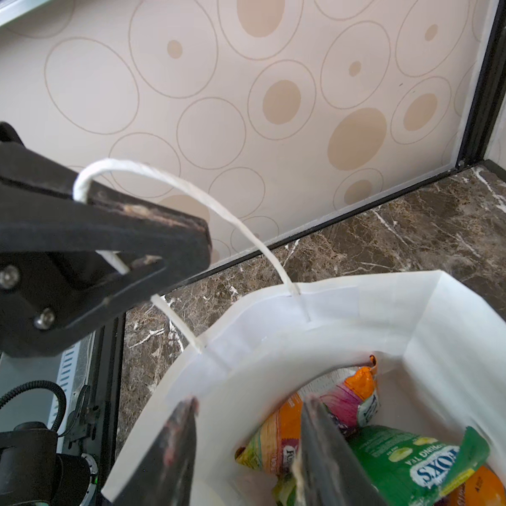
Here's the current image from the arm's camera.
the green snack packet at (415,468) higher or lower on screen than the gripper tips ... lower
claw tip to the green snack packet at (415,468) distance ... 0.18 m
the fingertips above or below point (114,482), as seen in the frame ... above
